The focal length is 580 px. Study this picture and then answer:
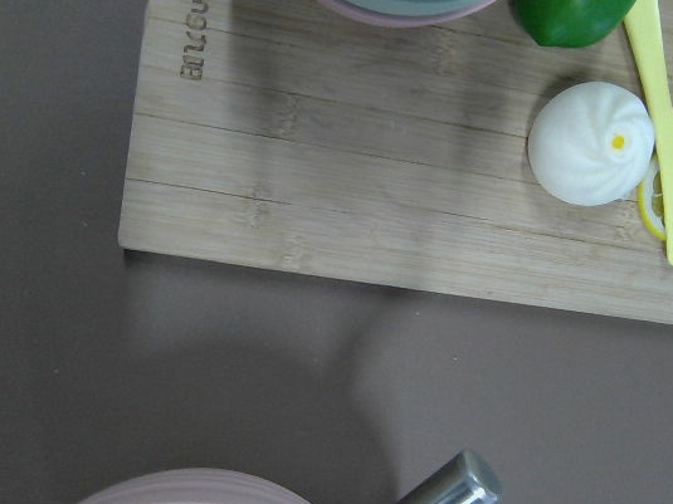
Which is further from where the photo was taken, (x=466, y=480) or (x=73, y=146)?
(x=73, y=146)

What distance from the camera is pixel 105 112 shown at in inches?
11.40

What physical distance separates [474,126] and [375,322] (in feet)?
0.378

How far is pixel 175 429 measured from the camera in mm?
311

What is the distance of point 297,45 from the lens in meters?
0.280

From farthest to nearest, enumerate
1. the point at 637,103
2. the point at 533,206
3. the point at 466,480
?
the point at 533,206, the point at 637,103, the point at 466,480

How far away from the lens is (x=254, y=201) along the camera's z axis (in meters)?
0.286

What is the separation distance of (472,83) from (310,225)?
4.26 inches

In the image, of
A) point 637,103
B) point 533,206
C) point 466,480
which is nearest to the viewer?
point 466,480

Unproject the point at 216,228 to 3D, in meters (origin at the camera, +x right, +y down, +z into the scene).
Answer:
(-0.058, -0.012, 0.286)

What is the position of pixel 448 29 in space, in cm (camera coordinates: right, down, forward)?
(5.5, -11.0, 28.8)

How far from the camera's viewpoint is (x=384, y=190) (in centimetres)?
29.3

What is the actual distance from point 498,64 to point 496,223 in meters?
0.080

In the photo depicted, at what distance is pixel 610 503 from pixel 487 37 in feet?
0.911

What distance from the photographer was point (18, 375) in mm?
299

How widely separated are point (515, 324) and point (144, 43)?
24.1 centimetres

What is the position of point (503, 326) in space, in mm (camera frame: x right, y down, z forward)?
(94, 42, 324)

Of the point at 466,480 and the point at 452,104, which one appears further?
the point at 452,104

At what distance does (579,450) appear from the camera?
33.8 cm

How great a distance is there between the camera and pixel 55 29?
283 millimetres

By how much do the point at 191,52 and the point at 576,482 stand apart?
12.51 inches

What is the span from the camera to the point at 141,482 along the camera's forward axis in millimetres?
246
